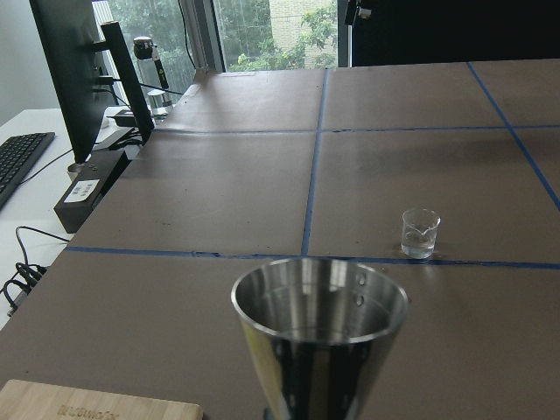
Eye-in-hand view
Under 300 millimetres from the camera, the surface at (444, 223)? nope
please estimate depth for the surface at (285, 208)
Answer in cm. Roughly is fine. 71
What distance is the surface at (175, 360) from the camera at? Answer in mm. 492
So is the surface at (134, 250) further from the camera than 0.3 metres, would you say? yep
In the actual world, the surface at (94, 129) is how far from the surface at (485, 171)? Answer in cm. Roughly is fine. 82
